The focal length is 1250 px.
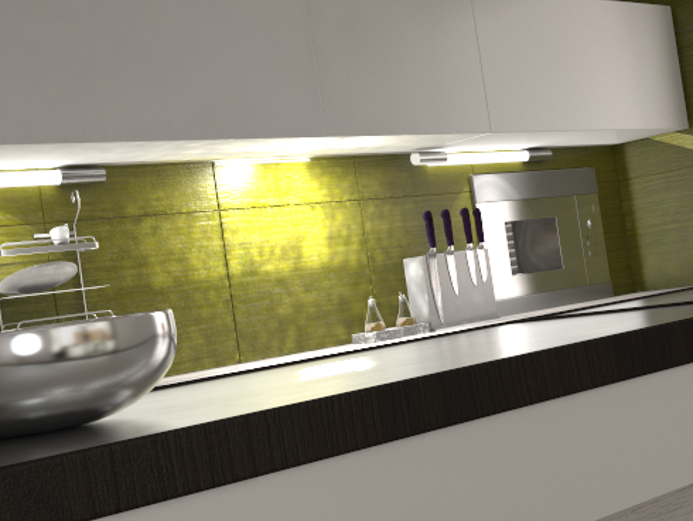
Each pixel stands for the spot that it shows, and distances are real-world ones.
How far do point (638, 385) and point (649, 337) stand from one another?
61 millimetres

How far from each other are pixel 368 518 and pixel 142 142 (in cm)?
181

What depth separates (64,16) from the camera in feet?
8.93

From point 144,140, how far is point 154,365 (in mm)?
1630

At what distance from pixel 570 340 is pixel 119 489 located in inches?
28.2

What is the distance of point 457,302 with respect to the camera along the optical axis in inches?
147

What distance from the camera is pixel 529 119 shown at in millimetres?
3761

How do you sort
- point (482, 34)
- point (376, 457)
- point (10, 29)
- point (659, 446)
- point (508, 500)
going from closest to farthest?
point (376, 457)
point (508, 500)
point (659, 446)
point (10, 29)
point (482, 34)

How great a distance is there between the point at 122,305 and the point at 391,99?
0.90 metres

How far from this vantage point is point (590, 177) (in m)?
4.47

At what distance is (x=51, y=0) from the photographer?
2.71m

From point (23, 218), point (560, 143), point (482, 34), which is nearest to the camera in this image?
point (23, 218)

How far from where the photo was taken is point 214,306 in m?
3.31

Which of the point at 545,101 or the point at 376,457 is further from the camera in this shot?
the point at 545,101

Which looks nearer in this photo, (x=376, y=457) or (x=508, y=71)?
(x=376, y=457)

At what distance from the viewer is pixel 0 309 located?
2.90m

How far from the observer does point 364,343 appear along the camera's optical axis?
349 centimetres

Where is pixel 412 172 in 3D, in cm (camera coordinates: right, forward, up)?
(20, 388, 27)

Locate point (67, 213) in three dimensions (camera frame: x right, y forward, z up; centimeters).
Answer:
(-68, 305, 11)

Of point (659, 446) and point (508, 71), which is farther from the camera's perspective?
point (508, 71)

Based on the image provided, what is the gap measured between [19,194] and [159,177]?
15.8 inches

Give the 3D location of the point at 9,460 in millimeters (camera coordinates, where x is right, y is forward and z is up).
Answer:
(-272, 1016, -162)

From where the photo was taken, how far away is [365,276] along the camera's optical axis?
145 inches
